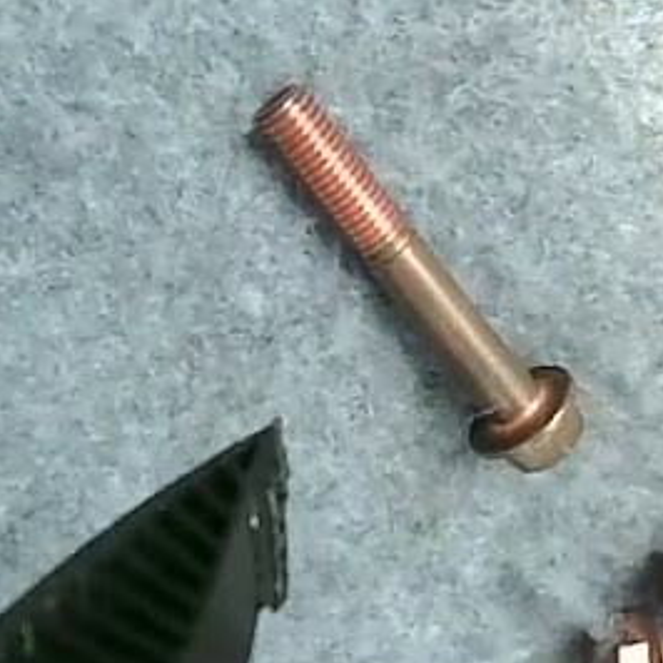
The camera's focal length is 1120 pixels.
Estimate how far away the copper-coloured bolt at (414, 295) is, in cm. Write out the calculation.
True size ~ 7.4 cm
Edge pixels: (258, 125), (561, 455)
Apparent size = sqrt((561 - 258)**2 + (455 - 125)**2) = 448 px
Depth = focal length * true size / apparent size = 1120 * 7.4 / 448 = 18.5 cm
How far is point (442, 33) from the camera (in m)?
0.17
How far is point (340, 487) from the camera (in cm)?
19.6
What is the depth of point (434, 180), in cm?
18.0
